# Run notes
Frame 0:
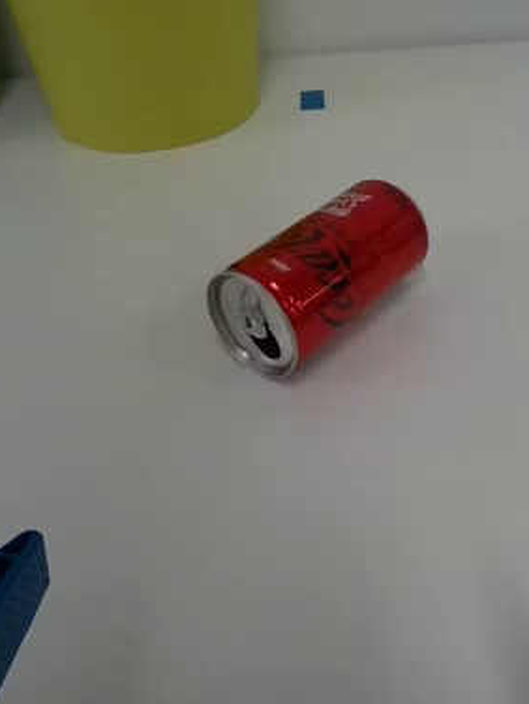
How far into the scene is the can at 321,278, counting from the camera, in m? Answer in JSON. {"result_m": 0.308}
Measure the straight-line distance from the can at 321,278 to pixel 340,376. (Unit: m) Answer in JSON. {"result_m": 0.046}
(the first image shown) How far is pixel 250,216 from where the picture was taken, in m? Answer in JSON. {"result_m": 0.439}
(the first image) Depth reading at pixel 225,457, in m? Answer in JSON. {"result_m": 0.294}
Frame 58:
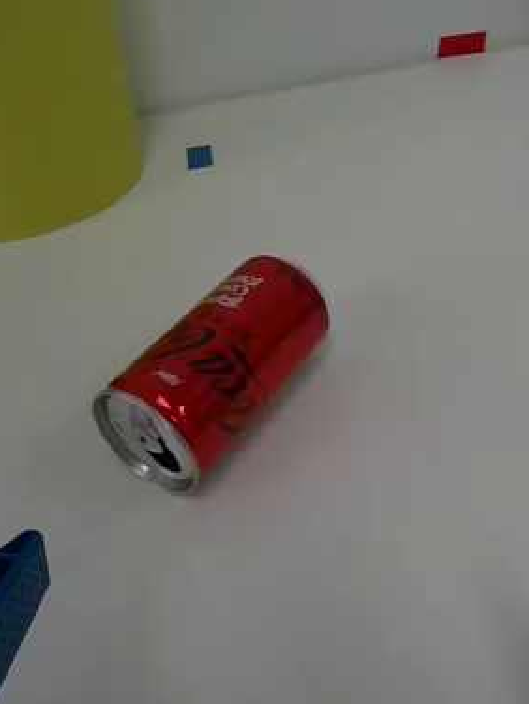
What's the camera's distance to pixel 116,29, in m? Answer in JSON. {"result_m": 0.485}
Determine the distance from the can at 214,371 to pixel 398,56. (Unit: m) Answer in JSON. {"result_m": 0.460}
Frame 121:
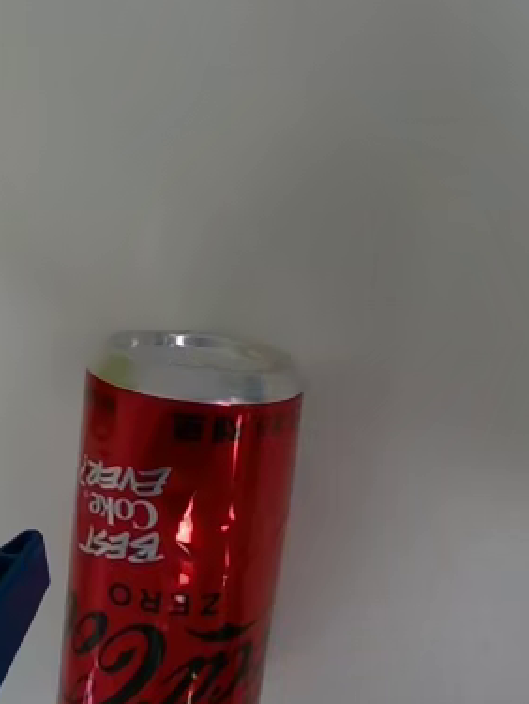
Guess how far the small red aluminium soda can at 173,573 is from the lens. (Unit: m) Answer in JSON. {"result_m": 0.165}
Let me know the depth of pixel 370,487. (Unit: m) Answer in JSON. {"result_m": 0.201}
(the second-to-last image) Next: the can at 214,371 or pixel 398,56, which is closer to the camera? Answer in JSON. {"result": "can at 214,371"}
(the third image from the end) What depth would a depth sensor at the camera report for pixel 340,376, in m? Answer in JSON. {"result_m": 0.325}
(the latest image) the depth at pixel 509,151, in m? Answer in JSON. {"result_m": 0.179}
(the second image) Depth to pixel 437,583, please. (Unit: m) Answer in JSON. {"result_m": 0.253}
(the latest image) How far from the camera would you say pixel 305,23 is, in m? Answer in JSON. {"result_m": 0.188}
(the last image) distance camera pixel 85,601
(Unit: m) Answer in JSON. {"result_m": 0.173}
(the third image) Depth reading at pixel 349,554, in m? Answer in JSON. {"result_m": 0.205}
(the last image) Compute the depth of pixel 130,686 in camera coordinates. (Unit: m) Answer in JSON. {"result_m": 0.170}
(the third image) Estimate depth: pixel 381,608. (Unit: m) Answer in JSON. {"result_m": 0.205}
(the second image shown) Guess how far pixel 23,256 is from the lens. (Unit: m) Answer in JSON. {"result_m": 0.475}
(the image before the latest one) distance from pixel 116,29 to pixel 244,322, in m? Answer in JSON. {"result_m": 0.283}
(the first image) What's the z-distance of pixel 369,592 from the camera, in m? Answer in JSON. {"result_m": 0.243}
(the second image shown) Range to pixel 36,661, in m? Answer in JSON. {"result_m": 0.255}
